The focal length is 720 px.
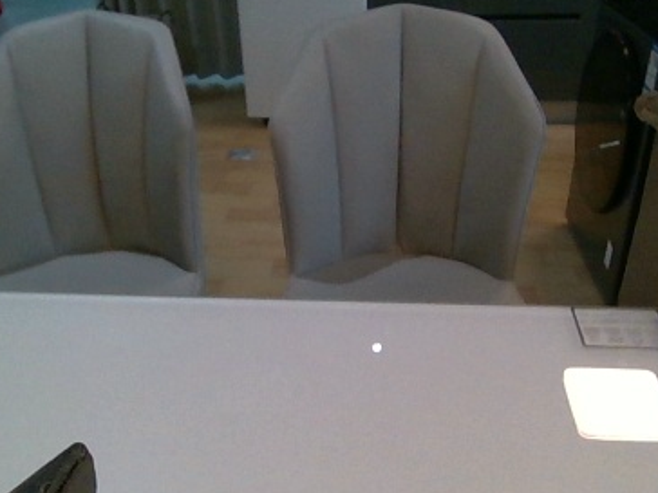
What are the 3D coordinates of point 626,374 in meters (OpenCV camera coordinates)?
(0.292, 0.126, 0.696)

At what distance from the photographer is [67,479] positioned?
0.09 m

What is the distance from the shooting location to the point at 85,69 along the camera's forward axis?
4.137 feet

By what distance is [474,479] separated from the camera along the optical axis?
574 millimetres

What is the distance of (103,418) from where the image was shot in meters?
0.64

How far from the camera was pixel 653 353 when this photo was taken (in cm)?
72.8

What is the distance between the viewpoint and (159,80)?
4.028ft

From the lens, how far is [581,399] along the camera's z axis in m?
0.66

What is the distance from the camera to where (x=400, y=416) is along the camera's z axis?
64.6 centimetres

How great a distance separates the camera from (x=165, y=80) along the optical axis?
1229 millimetres
